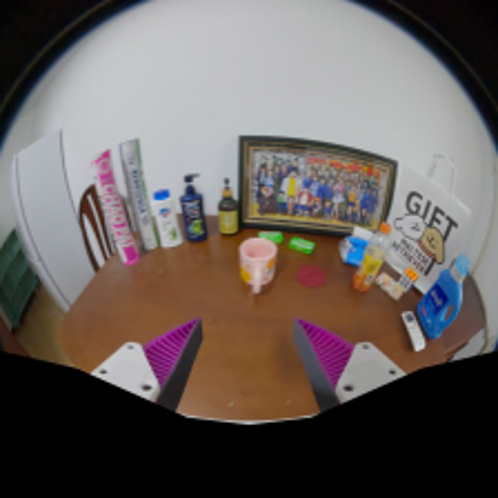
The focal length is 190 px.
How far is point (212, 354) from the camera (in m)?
0.360
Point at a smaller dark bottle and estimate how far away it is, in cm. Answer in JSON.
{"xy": [227, 212], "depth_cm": 65.4}
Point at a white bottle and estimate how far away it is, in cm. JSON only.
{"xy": [165, 221], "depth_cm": 60.0}
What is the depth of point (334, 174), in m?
0.624
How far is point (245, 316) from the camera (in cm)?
44.3
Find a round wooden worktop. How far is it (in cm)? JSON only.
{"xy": [223, 334], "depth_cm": 40.1}
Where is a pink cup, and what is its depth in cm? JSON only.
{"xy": [259, 265], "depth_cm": 47.4}
